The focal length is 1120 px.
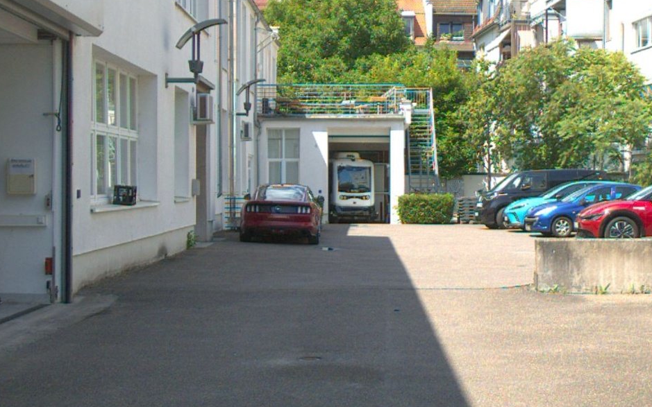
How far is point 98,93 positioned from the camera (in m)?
17.2

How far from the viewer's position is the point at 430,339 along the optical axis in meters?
10.7

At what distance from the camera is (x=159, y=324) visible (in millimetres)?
11922

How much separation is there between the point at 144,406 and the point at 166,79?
1358 centimetres

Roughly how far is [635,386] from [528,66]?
42.7 metres

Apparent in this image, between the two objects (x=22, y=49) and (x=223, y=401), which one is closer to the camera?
(x=223, y=401)

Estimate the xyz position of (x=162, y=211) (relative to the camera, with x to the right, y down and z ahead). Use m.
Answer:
(-2.93, 0.13, 20.24)

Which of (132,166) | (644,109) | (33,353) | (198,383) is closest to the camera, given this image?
(198,383)

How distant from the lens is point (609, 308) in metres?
12.4

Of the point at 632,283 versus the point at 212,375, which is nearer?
the point at 212,375

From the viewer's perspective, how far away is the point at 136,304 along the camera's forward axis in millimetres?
13796

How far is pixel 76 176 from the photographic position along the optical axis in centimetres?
1434

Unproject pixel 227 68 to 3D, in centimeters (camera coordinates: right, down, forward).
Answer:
(-304, -397, 3477)

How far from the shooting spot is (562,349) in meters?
9.68

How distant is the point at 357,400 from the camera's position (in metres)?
7.68

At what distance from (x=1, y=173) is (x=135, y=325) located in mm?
3276

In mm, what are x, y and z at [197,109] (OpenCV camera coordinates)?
(-2671, -1882, 23437)

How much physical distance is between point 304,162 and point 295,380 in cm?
3501

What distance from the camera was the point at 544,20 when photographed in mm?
65110

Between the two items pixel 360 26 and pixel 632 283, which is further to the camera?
pixel 360 26

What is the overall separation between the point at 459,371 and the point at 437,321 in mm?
3089

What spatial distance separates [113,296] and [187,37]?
751cm

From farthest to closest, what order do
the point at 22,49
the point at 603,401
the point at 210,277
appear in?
the point at 210,277, the point at 22,49, the point at 603,401
